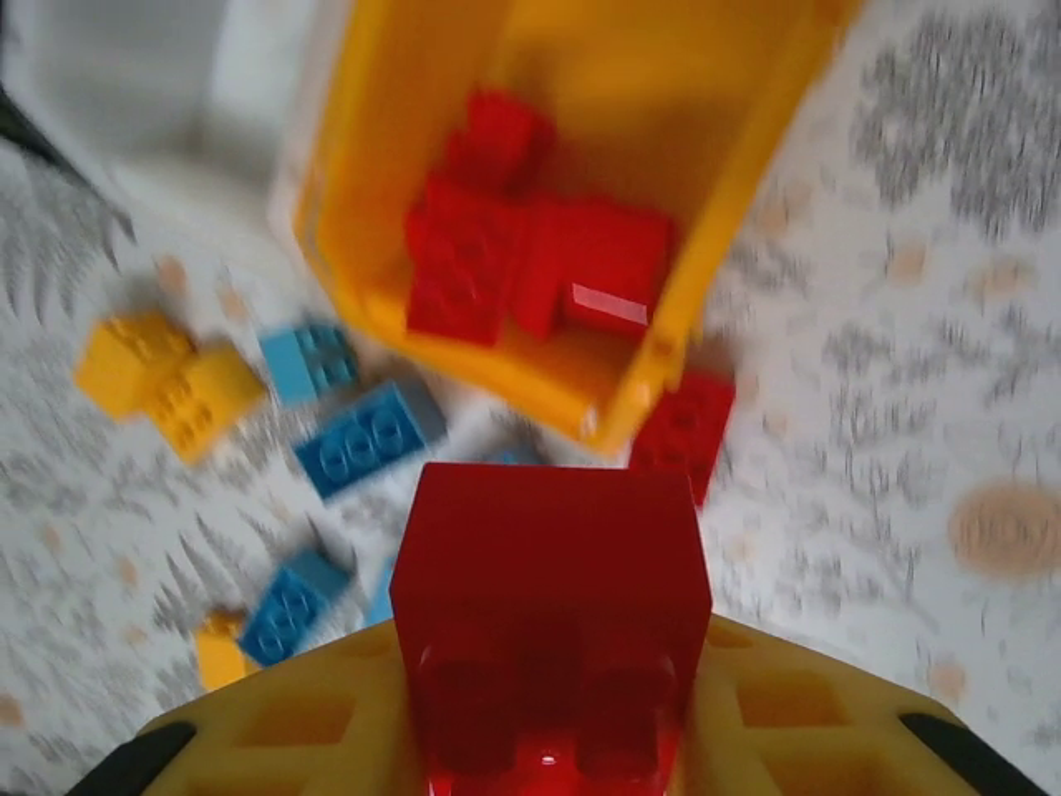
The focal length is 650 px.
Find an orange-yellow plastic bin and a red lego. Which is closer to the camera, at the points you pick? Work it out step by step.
Orange-yellow plastic bin: pixel (672, 95), depth ≈ 22.8 cm
Red lego: pixel (551, 592), depth ≈ 6.6 cm
Compare the depths: 6.6 < 22.8
Closer to the camera: red lego
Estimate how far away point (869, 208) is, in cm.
22.1
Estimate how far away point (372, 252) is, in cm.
22.8
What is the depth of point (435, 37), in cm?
20.3
